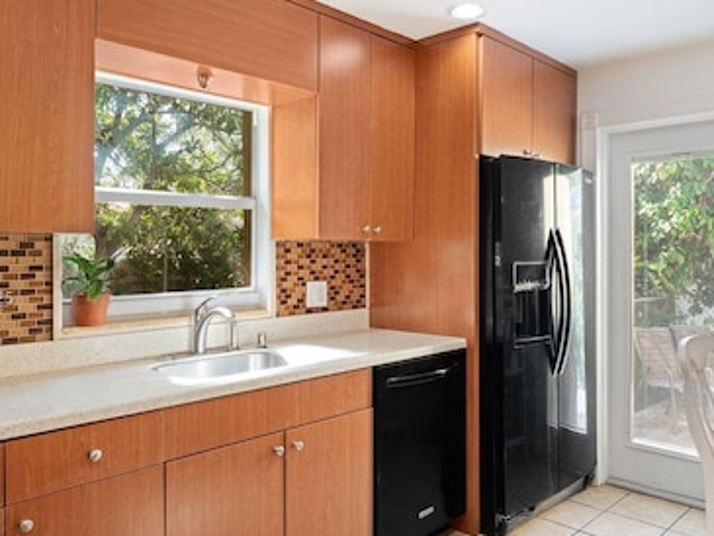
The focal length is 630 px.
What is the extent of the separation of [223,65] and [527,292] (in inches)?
63.6

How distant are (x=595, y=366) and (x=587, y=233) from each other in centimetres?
73

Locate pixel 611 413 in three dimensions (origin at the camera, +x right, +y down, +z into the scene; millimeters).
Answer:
(1427, 818, 3429)

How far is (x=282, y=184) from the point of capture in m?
2.85

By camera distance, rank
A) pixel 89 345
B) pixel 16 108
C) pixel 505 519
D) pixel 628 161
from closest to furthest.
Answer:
pixel 16 108 → pixel 89 345 → pixel 505 519 → pixel 628 161

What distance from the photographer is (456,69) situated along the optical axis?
2.93m

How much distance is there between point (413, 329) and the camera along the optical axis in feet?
10.1

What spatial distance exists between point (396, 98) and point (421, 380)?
1.32m

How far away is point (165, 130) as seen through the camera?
8.75 ft

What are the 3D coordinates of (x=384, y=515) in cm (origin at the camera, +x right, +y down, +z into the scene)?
(11, 98, 246)

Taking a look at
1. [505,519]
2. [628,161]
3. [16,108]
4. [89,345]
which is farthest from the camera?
[628,161]

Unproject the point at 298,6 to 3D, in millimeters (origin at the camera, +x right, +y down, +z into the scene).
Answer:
(-227, -1029, 2575)

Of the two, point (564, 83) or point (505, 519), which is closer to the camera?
point (505, 519)

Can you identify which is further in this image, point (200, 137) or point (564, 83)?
point (564, 83)

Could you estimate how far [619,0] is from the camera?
2.58 metres

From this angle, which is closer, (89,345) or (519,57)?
(89,345)

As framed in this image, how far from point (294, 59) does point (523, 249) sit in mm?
1283

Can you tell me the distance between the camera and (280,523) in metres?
2.08

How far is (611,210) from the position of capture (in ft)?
11.2

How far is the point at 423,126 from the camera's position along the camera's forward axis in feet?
9.99

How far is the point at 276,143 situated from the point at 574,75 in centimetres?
174

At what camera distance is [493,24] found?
2864 millimetres

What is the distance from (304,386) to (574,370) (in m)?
1.63
